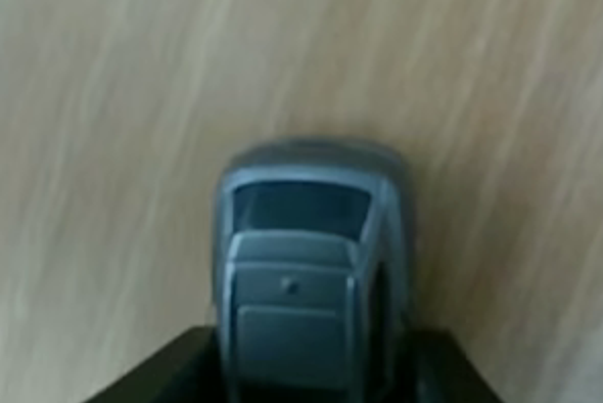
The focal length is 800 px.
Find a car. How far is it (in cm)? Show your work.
Position in the image: (311, 211)
Edge pixels: (223, 368), (394, 373)
Size in pixels = sqrt((394 - 223)**2 + (373 - 368)**2) = 171 px
Physical size ~ 2.3 cm
Depth = focal length * physical size / size in pixels = 800 * 2.3 / 171 = 10.8 cm
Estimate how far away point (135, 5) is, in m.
0.13
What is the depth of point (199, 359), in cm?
10.5
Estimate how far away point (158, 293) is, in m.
0.14
